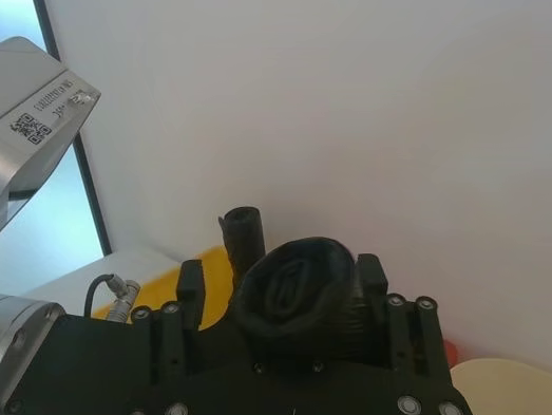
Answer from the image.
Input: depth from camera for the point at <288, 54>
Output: 0.42 metres.
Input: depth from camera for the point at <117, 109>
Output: 0.71 metres.
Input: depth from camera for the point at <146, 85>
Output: 0.62 metres.
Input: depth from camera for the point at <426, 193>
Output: 0.37 metres.
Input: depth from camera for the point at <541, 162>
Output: 0.30 metres.
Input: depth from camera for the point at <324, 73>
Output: 0.40 metres.
